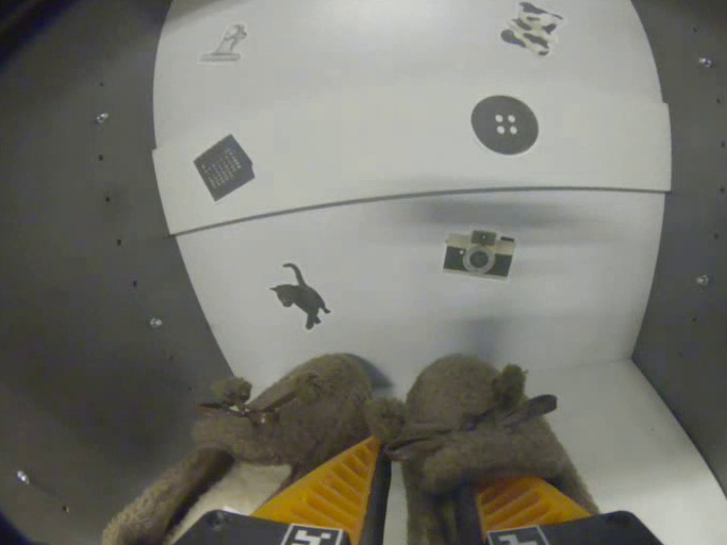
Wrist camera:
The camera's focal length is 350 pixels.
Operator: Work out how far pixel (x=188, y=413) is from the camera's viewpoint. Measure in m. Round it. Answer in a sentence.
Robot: Relative to the camera, pixel (x=188, y=413) sits at a depth of 0.21 meters.
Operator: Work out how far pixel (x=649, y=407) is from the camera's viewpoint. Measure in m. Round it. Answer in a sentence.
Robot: Relative to the camera, pixel (x=649, y=407) sits at a depth of 0.17 meters.
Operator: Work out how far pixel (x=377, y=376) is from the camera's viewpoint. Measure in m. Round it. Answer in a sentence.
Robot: Relative to the camera, pixel (x=377, y=376) sits at a depth of 0.25 meters.
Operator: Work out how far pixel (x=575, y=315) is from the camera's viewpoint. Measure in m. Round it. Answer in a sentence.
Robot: Relative to the camera, pixel (x=575, y=315) sits at a depth of 0.21 meters.
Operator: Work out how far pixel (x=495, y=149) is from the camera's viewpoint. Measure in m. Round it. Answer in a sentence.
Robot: Relative to the camera, pixel (x=495, y=149) sits at a depth of 0.18 meters.
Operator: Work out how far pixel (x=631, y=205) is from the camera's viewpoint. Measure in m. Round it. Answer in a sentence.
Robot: Relative to the camera, pixel (x=631, y=205) sits at a depth of 0.17 meters.
